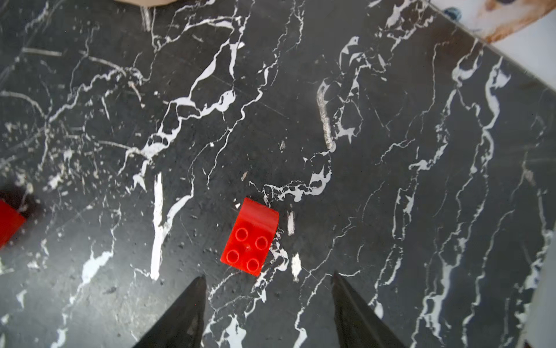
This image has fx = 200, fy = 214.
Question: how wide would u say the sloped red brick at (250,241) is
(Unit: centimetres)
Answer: 3.1 centimetres, roughly.

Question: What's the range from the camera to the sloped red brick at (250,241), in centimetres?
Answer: 14.8 centimetres.

